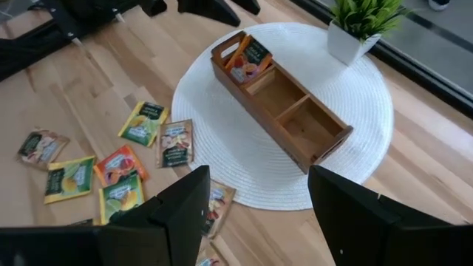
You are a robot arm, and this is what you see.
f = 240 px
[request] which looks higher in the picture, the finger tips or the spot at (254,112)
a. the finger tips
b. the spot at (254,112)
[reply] b. the spot at (254,112)
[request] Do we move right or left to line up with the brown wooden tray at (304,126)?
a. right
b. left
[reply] a. right
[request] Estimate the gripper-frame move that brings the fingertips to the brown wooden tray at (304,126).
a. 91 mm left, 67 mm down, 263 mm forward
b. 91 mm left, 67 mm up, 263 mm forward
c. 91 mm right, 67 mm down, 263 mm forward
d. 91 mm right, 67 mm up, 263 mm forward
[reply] c. 91 mm right, 67 mm down, 263 mm forward
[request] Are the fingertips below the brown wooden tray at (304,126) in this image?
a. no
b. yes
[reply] b. yes
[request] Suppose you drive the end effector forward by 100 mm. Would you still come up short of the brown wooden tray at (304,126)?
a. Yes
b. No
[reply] a. Yes
